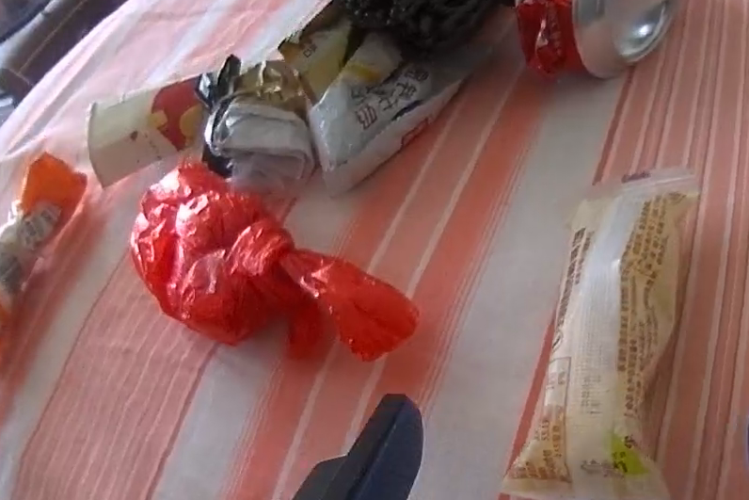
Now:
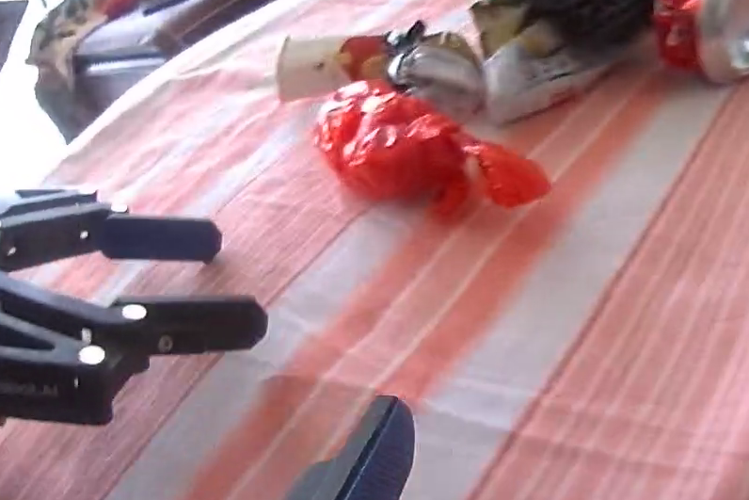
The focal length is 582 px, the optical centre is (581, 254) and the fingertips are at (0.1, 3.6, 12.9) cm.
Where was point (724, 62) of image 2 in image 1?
[611, 53]
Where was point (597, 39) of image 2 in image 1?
[444, 48]
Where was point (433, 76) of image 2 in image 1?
[252, 147]
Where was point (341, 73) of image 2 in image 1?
[158, 139]
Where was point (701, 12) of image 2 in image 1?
out of view
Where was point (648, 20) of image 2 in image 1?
[507, 7]
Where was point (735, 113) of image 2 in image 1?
[634, 117]
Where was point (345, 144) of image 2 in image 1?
[166, 283]
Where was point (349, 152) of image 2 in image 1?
[172, 295]
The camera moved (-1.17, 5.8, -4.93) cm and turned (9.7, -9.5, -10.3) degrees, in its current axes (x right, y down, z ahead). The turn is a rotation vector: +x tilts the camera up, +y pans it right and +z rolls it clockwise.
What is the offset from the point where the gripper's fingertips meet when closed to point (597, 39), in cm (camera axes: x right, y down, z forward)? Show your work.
Match in image 1: (444, 48)
Lens distortion: large, but it has little effect on this depth
Corrected for the turn = (444, 48) rotated by (-9.7, 9.5, 10.3) degrees = (574, 145)
Shift in y = 145 - 39 = 106 px
Pixels from centre = 145 - 254 = -109 px
Depth = (focal length * move down - pixels from centre * move ahead) / shift = (582 * 5.8 - (-109) * (-4.93)) / 106 = (3375.6 - 537.37) / 106 = 2838.23 / 106 = 26.8 cm
Right of the camera ≈ 0.8 cm
Down from the camera ≈ -10.4 cm
From the fingertips = (right, down, depth) - fingertips = (0.8, -10.4, 26.8) - (0.1, 3.6, 12.9) = (0.7, -14.0, 13.9) cm
Between the fingers? no
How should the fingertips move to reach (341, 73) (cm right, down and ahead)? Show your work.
Match in image 1: (158, 139)
Lens distortion: too large to triangulate
Depth ≈ 30.2 cm
Right of the camera ≈ -13.8 cm
Down from the camera ≈ -10.3 cm
From the fingertips = (right, down, depth) - fingertips = (-13.8, -10.3, 30.2) - (0.1, 3.6, 12.9) = (-13.9, -13.9, 17.3) cm
Between the fingers? no
